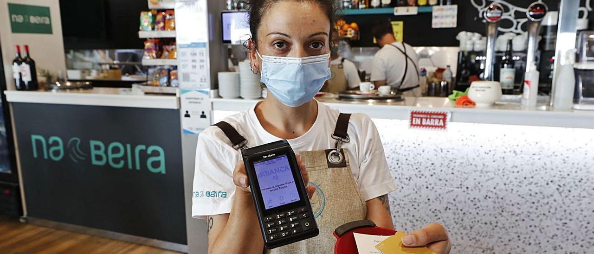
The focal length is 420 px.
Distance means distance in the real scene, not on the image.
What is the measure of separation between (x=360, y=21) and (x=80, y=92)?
4.00 metres

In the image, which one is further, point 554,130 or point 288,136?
point 554,130

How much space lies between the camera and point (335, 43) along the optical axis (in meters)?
1.47

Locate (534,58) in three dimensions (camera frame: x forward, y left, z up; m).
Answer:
(2.77, -1.58, 0.46)

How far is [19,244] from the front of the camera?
3.40m

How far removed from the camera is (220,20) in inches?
115

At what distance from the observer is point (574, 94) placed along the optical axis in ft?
7.85

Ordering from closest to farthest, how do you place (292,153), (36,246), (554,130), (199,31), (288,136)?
(292,153) → (288,136) → (554,130) → (199,31) → (36,246)

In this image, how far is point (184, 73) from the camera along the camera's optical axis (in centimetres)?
293

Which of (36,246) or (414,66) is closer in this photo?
(36,246)

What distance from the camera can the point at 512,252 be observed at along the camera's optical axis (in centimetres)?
263

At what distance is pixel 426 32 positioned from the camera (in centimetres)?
581

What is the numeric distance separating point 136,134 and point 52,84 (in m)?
1.07

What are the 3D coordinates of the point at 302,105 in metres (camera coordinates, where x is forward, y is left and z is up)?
(1.36, -0.02, 0.07)

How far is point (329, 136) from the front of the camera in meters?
1.34

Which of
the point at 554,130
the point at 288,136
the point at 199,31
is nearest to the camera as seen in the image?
the point at 288,136

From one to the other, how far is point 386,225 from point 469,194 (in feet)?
5.24

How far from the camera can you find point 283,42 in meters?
1.22

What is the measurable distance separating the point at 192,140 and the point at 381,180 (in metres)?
1.95

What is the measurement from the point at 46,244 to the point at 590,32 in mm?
4149

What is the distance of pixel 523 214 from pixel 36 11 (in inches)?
171

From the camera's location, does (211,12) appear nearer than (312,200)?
No

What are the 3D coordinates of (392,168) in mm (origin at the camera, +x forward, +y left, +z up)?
(2738, -632, -271)
